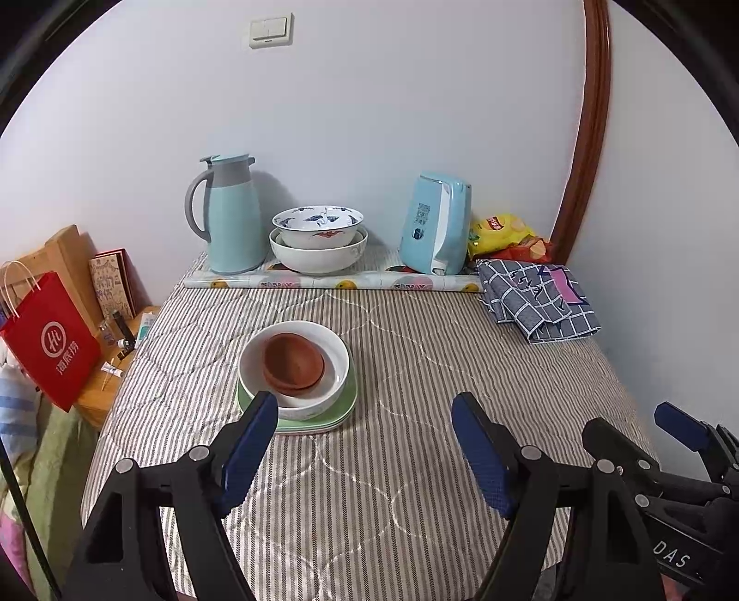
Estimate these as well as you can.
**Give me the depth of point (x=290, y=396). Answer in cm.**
29.1

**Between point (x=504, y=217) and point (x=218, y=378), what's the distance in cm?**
68.2

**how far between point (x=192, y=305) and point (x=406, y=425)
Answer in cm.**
42.3

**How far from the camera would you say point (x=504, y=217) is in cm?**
59.8

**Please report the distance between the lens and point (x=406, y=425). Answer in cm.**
32.8

